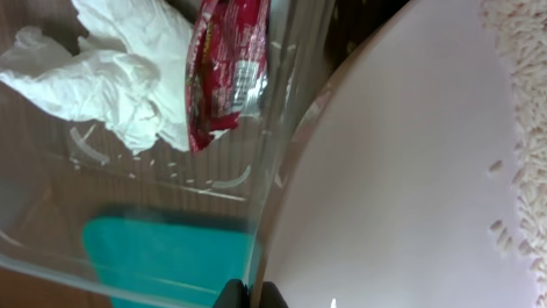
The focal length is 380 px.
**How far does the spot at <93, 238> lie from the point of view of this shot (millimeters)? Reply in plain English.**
Looks like 374 millimeters.

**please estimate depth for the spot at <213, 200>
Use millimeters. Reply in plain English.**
Around 318 millimeters.

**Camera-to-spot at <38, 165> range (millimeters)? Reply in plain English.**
Estimated at 292 millimeters.

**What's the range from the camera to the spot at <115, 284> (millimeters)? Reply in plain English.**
Around 247 millimeters.

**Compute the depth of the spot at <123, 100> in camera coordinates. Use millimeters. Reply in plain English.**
220 millimeters.

